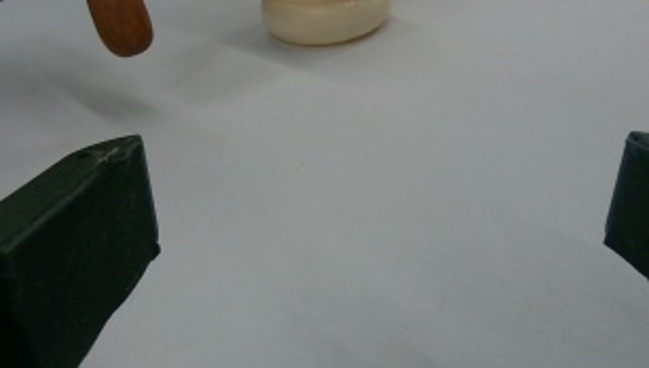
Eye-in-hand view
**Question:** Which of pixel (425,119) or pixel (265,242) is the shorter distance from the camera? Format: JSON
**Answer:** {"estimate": "pixel (265,242)"}

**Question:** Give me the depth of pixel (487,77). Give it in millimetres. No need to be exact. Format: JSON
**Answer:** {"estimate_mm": 275}

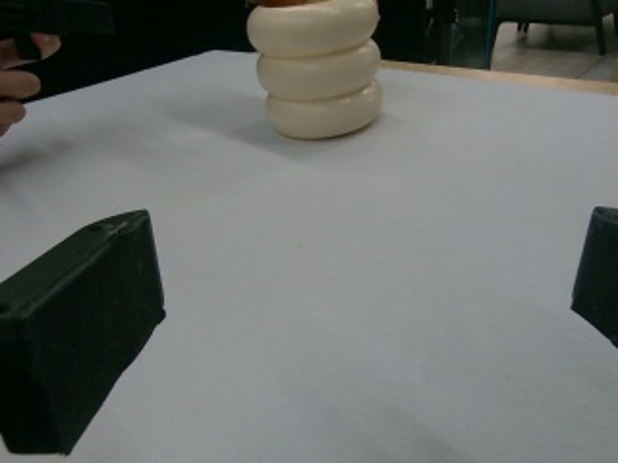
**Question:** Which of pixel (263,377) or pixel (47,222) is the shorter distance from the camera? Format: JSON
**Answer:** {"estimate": "pixel (263,377)"}

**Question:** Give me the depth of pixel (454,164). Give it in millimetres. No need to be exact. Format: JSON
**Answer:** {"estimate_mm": 282}

